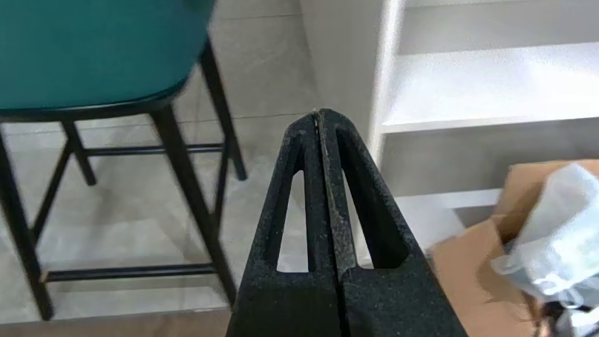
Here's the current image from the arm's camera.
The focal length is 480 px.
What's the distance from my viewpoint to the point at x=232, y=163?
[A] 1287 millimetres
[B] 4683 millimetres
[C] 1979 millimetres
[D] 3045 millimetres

A

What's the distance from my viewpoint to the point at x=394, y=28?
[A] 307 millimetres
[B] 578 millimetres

B

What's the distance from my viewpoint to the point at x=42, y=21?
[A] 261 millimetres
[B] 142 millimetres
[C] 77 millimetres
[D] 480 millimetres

D

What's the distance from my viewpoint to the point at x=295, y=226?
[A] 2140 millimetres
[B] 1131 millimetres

B

